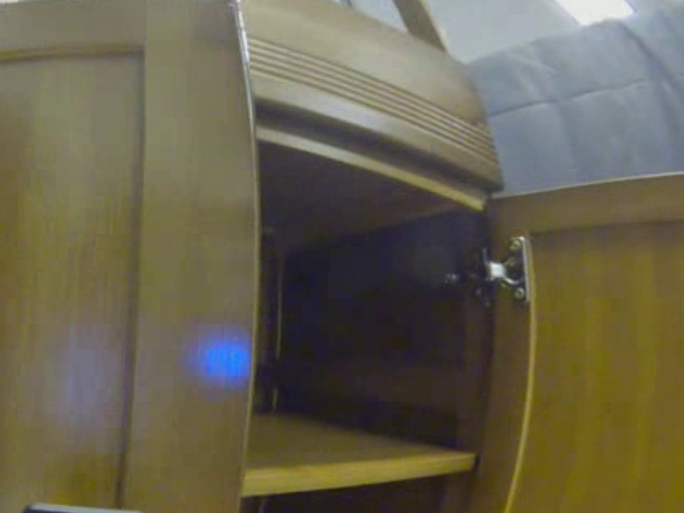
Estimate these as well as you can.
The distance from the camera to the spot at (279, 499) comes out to 62.5 centimetres.
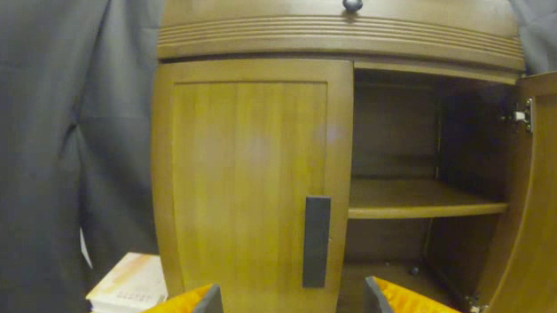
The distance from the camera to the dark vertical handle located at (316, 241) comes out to 35.9 centimetres.
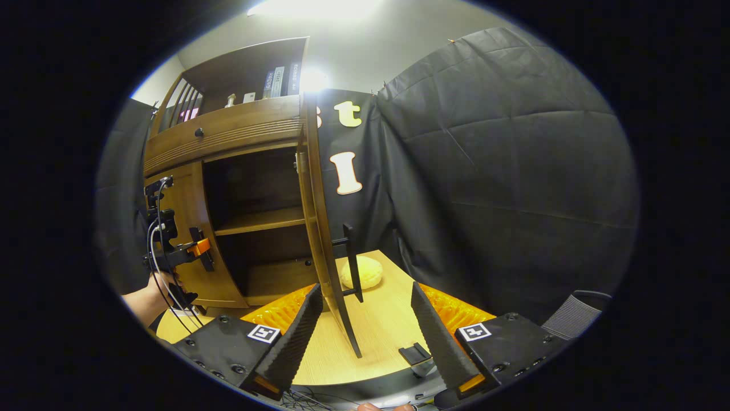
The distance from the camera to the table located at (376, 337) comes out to 40.3 centimetres.
